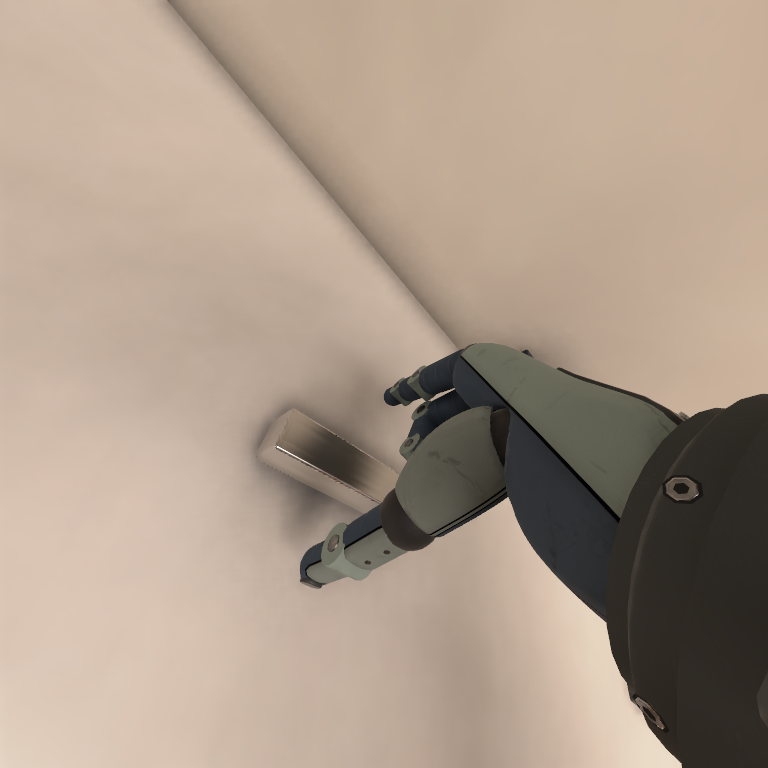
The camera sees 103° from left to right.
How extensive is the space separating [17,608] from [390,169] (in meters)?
0.313

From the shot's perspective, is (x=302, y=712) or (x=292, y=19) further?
(x=292, y=19)

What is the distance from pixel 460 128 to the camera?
0.223m

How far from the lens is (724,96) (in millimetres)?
177

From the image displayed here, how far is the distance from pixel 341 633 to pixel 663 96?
349 millimetres

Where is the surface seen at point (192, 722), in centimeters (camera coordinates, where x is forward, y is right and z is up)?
(9.6, -6.1, -10.8)

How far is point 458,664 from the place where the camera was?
17.4cm

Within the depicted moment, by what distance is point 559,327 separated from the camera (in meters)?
0.290

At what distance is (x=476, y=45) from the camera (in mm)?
195

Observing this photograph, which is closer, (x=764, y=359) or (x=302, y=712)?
(x=302, y=712)

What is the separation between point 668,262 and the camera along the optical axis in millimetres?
234

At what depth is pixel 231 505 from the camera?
127mm

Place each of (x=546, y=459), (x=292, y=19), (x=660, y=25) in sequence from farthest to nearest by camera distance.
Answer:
(x=292, y=19)
(x=660, y=25)
(x=546, y=459)

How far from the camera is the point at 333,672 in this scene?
129 mm

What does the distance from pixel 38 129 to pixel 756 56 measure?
364 mm

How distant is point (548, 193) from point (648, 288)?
11.5 centimetres

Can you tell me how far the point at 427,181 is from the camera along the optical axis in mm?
250

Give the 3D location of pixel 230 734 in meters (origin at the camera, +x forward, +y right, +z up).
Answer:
(0.101, -0.051, -0.117)

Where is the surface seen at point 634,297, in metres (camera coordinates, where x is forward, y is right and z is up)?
(0.255, 0.211, 0.073)

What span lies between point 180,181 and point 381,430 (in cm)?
19.0

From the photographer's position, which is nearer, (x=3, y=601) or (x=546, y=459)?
(x=546, y=459)

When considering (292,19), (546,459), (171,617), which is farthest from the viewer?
(292,19)

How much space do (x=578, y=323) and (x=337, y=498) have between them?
0.877 ft
